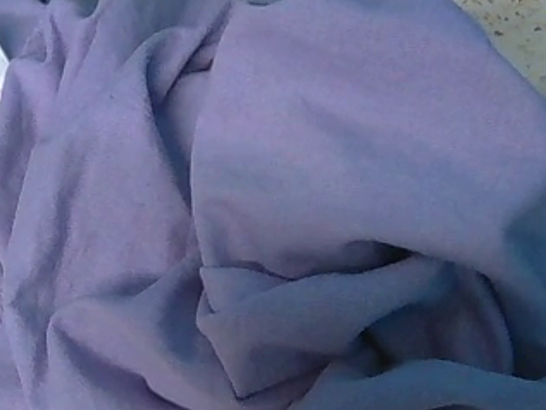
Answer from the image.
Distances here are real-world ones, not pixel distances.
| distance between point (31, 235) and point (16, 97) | 6.6 cm. |
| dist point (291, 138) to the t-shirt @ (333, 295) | 4.5 cm. |
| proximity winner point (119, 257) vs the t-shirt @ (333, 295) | The t-shirt @ (333, 295). |
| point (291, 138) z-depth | 18.1 cm. |
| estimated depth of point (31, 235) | 21.2 cm. |
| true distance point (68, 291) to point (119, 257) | 2.1 cm. |
